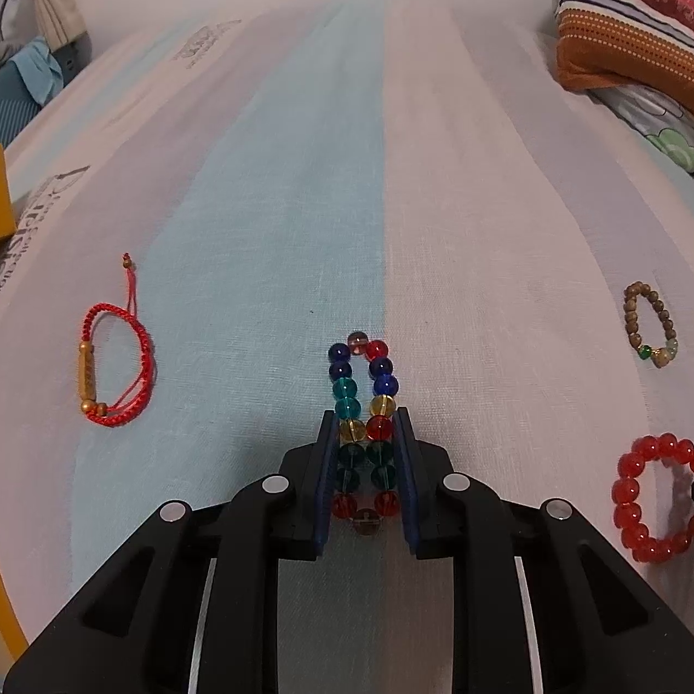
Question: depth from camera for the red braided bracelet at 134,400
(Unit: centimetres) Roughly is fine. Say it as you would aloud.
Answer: thirteen centimetres

